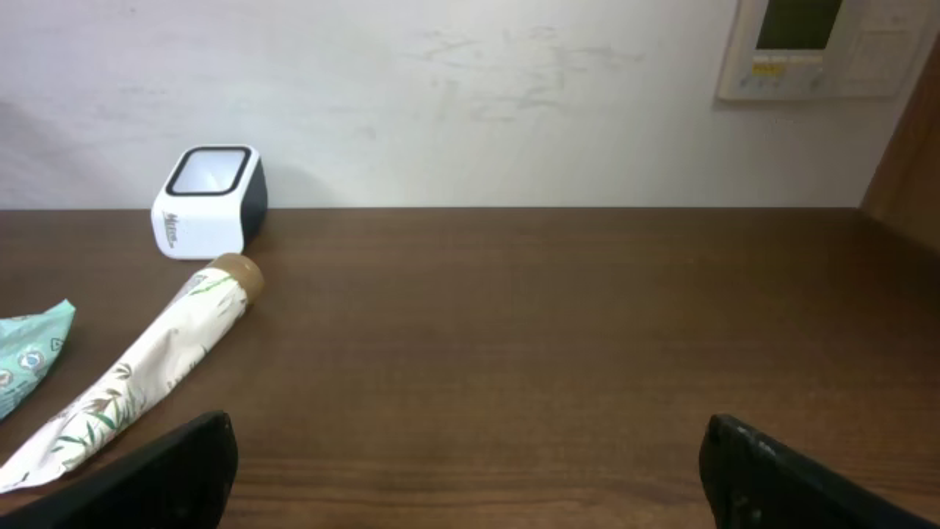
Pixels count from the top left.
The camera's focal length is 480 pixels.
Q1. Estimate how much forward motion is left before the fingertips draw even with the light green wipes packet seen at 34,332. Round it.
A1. 21 cm.

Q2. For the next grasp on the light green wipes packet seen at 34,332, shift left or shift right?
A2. Left.

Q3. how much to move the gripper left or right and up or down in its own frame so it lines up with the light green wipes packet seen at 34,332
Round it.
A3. Left: 31 cm, down: 11 cm.

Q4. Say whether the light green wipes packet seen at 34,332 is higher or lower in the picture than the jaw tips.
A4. Higher.

